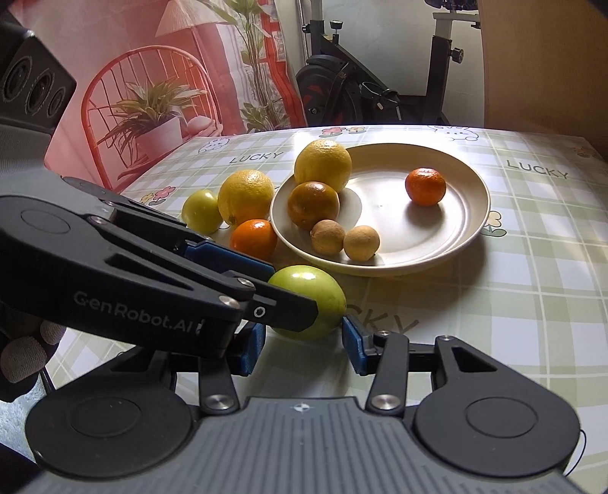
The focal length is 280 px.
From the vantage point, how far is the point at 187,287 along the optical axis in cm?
7.7

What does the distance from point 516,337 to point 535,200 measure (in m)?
0.169

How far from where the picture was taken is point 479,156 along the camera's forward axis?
293 mm

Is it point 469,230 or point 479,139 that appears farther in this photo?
point 479,139

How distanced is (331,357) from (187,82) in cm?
84.1

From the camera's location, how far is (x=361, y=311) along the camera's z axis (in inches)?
7.21

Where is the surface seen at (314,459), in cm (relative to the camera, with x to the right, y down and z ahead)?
(0.2, 3.6, 3.9)

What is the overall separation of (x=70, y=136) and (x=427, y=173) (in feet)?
2.543

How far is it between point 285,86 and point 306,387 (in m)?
1.227

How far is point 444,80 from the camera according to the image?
2.383ft

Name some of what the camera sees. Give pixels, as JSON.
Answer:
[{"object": "exercise bike", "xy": [361, 87]}]

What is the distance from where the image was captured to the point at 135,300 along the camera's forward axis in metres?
0.062

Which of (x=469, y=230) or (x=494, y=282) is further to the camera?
(x=469, y=230)

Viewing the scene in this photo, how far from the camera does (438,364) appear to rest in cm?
7.6

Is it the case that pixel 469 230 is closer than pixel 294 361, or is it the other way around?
pixel 294 361

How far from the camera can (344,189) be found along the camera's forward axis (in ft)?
0.935

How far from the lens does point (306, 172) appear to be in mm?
253

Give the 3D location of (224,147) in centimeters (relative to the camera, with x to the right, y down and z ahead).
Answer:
(-15.2, -20.1, 51.4)
